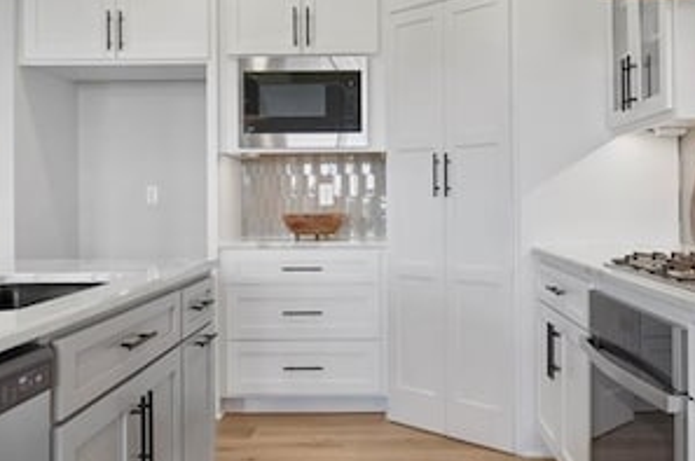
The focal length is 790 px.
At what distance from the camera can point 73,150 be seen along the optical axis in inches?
188

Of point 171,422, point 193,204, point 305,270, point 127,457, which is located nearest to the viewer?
point 127,457

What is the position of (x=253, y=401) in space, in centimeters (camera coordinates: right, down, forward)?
(-49, 90, 422)

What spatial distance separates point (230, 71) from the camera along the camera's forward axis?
13.9 ft

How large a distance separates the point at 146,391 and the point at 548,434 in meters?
1.71

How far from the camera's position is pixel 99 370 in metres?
1.76

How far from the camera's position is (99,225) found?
485cm

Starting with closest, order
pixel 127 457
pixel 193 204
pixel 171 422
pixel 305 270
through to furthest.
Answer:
pixel 127 457 < pixel 171 422 < pixel 305 270 < pixel 193 204

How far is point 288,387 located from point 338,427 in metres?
0.36

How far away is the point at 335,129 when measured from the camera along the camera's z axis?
4169mm

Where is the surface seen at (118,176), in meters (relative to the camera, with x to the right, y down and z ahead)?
(-1.38, -0.33, 4.84)

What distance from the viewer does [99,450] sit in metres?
1.76

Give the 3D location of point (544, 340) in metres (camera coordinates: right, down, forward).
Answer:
(0.82, 0.45, 3.23)

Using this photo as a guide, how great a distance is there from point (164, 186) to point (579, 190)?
8.41ft

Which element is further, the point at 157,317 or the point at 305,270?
the point at 305,270

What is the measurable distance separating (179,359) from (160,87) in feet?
9.17

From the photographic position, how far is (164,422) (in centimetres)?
222

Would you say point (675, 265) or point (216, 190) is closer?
point (675, 265)

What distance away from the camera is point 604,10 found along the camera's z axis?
336 centimetres

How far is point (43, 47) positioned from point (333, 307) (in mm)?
2041

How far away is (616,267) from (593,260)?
0.38m

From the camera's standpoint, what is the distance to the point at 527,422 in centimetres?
338

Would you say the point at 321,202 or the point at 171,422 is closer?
the point at 171,422
